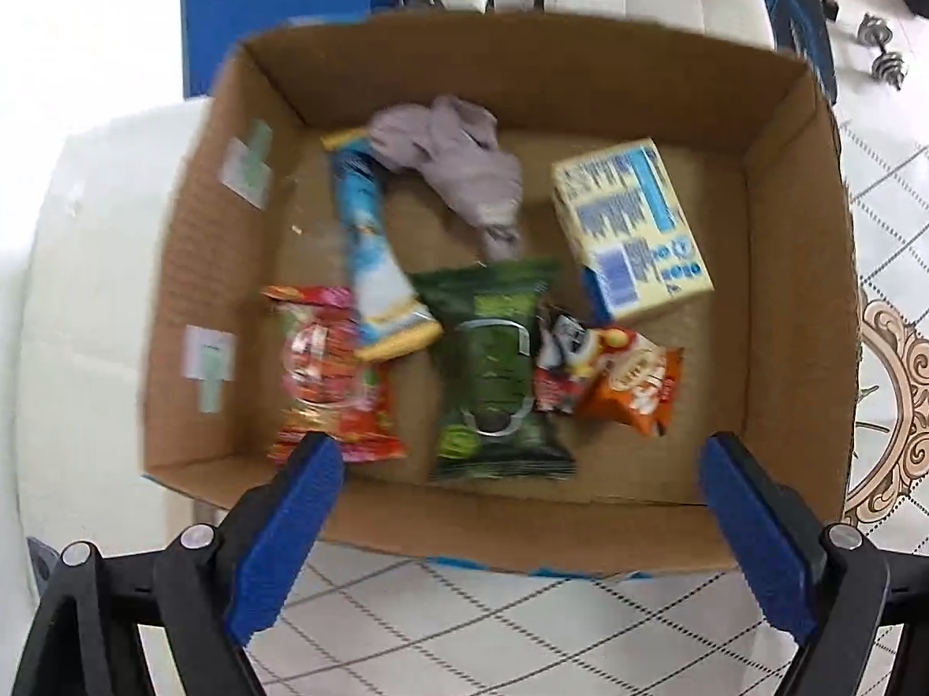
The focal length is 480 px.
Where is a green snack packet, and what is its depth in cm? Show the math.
Pixel: (494, 433)
Edges: (483, 265), (502, 476)
Size in the image = √((502 − 483)² + (476 − 265)²) = 212 px
Actual size ≈ 11.5 cm
Depth = focal length × actual size ÷ size in the image = 480 × 11.5 ÷ 212 = 26.0 cm
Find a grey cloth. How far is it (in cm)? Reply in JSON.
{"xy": [445, 141], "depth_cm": 26.4}
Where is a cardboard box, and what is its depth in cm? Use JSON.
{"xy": [740, 124], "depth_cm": 26.8}
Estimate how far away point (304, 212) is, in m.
0.30
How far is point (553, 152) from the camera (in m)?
0.31
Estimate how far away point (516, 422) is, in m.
0.24
